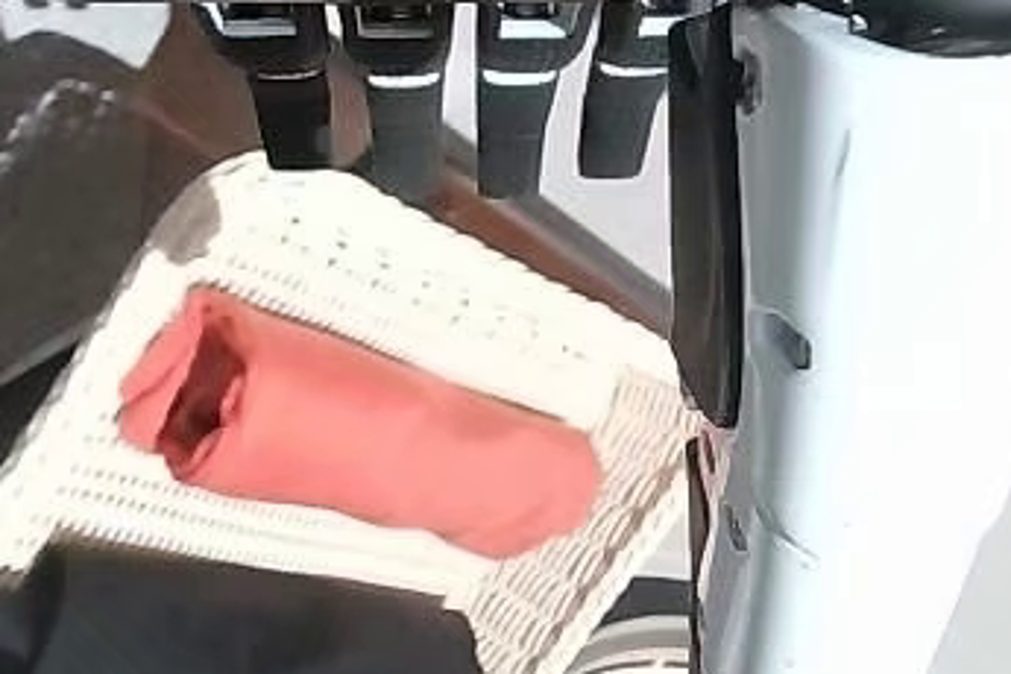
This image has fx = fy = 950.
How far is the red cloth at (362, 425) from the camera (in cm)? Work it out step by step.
Real span ≈ 6.3 cm
Endpoints: (332, 507), (389, 356)
Apparent span = sqrt((389 - 332)^2 + (507 - 356)^2) = 161 px
Depth = focal length * real span / apparent span = 950 * 6.3 / 161 = 37.2 cm
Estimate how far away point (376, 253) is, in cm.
39.1
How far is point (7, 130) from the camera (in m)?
0.607
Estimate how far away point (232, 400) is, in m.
0.322
